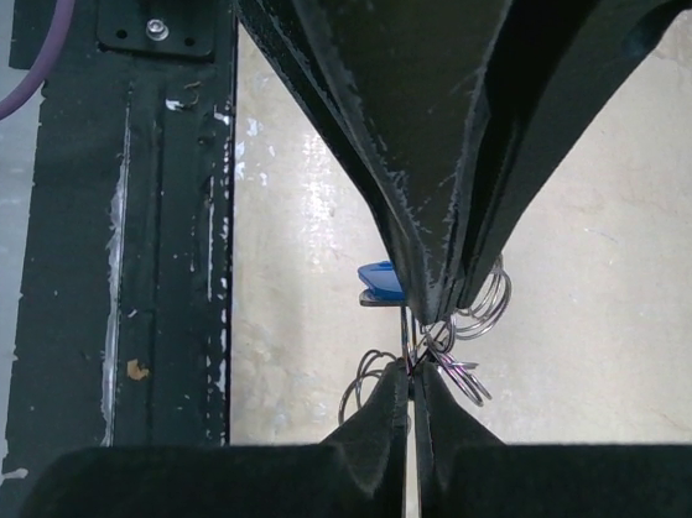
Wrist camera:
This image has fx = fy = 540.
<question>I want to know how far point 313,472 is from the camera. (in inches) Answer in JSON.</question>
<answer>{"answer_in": 1.3}</answer>
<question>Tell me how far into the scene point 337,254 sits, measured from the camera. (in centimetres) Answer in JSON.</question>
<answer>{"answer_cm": 36.2}</answer>
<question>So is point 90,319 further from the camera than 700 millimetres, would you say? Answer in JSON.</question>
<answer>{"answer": false}</answer>
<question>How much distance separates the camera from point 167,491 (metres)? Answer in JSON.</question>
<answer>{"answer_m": 0.034}</answer>
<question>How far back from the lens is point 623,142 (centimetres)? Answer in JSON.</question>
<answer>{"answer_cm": 41.3}</answer>
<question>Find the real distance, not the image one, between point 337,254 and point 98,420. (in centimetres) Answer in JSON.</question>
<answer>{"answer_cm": 16.8}</answer>
